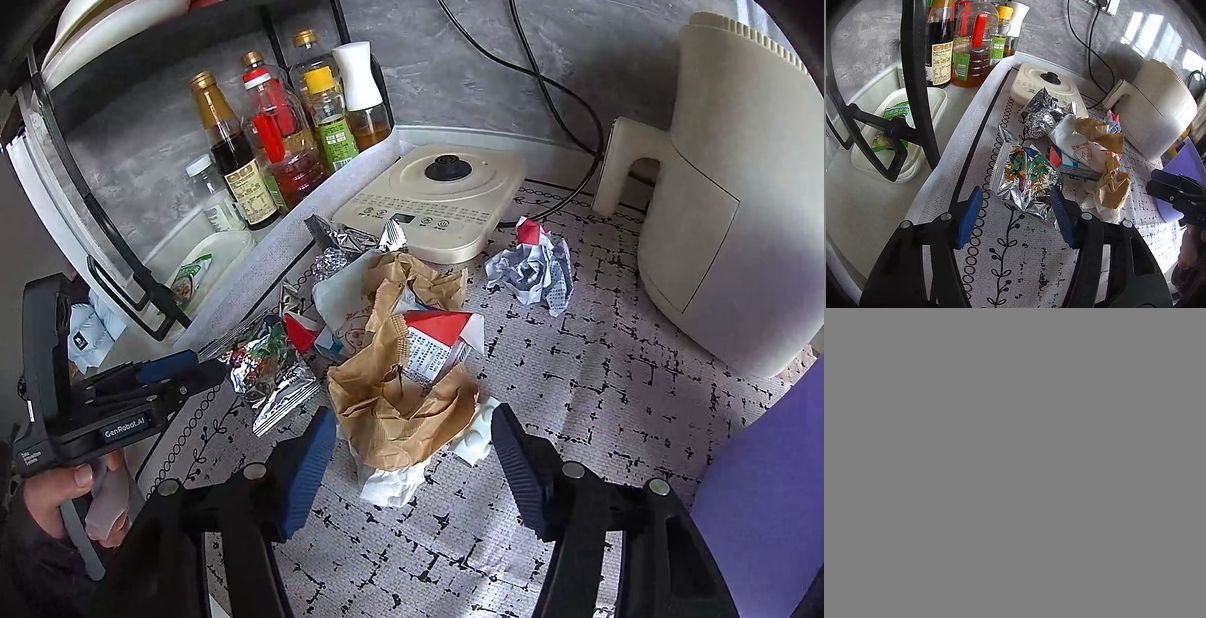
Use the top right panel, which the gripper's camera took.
> By how much does the camera's distance to the white wrapper at column 1077, row 144 exceed its distance to the black dish rack at column 916, row 83?
1: 14.3 cm 2: 4.5 cm 3: 8.0 cm
1
> Please determine how far apart the white wrapper at column 1077, row 144 and the plastic tub at column 914, row 160 are.
1: 31.2 cm 2: 21.5 cm
2
> Report the depth value at the patterned mat at column 1028, row 260.
1: 1.2 cm 2: 12.1 cm 3: 2.6 cm 4: 5.6 cm
2
> What is the depth value of the shiny foil snack bag at column 1028, row 182?
1: 8.1 cm 2: 15.2 cm
2
> Given pixel column 956, row 34 and the plastic tub at column 914, row 160, return the one farther from the camera.
1: pixel column 956, row 34 2: the plastic tub at column 914, row 160
1
> How far into the scene is pixel column 937, row 176, counting from the camera?
1: 53.5 cm 2: 26.0 cm 3: 12.6 cm
3
> What is the distance between the camera and pixel column 1003, row 30?
1: 48.0 cm 2: 93.4 cm 3: 12.7 cm 4: 24.7 cm
4
